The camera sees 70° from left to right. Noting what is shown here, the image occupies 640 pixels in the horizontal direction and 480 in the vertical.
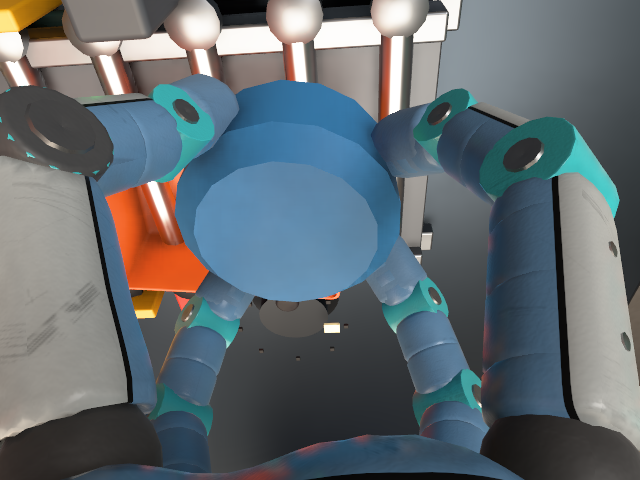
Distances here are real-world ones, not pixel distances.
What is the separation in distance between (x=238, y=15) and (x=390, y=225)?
0.342 m

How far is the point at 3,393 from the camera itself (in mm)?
43

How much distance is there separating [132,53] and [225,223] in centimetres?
34.0

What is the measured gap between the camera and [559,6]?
403 millimetres

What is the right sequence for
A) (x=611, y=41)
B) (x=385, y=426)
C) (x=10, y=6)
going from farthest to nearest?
(x=385, y=426)
(x=611, y=41)
(x=10, y=6)

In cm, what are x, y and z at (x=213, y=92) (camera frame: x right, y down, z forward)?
(-2.2, -3.1, 9.7)

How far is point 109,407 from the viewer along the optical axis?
47 millimetres

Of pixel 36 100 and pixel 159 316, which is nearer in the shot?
pixel 36 100

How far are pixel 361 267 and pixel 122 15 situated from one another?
0.257m

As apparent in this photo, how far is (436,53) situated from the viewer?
39.2cm

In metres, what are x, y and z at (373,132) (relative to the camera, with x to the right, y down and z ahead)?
(0.013, -0.025, 0.109)

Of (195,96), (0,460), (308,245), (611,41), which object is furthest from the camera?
(611,41)

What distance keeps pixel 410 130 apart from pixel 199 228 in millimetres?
53

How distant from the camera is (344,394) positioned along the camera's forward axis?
834 mm

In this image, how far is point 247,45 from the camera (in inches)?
14.79

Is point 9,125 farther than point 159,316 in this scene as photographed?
No

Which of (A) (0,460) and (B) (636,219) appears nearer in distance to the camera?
(A) (0,460)

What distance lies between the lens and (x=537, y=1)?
1.316 feet

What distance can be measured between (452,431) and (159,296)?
0.520 meters

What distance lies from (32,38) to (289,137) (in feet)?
1.278

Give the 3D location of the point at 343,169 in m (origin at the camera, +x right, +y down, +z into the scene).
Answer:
(0.005, -0.015, 0.098)

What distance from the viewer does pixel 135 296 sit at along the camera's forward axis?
0.563 meters

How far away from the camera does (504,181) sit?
67mm
